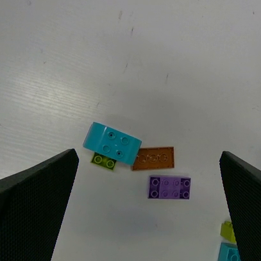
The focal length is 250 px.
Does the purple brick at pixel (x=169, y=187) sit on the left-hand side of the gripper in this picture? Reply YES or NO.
NO
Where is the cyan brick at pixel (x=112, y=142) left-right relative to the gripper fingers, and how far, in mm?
46 mm left
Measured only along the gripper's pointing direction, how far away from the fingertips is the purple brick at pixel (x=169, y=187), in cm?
7.8 cm
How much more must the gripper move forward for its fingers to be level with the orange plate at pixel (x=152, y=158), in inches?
4.5 in
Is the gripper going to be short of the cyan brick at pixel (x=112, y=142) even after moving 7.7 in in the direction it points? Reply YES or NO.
NO
